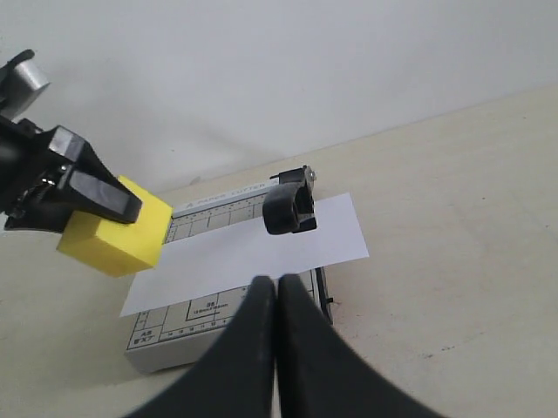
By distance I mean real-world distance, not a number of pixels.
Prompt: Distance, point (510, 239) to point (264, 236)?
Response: Best guess: 0.238 m.

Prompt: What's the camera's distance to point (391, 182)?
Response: Estimated at 0.543 m.

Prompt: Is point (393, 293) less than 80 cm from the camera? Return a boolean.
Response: true

